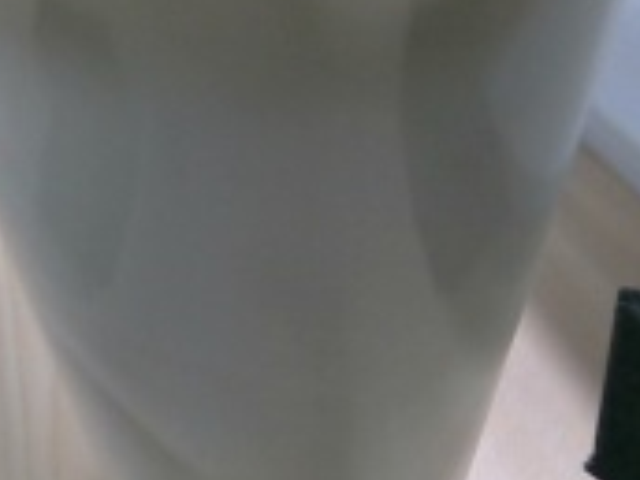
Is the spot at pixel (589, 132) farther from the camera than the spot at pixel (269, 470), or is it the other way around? The spot at pixel (589, 132).
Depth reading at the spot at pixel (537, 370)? 20.1 centimetres.
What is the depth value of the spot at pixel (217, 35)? 7.0 centimetres.
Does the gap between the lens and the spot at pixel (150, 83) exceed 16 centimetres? No.
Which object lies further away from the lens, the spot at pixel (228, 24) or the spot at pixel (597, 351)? The spot at pixel (597, 351).
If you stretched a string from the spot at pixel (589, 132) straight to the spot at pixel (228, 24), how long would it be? 20.5 centimetres.
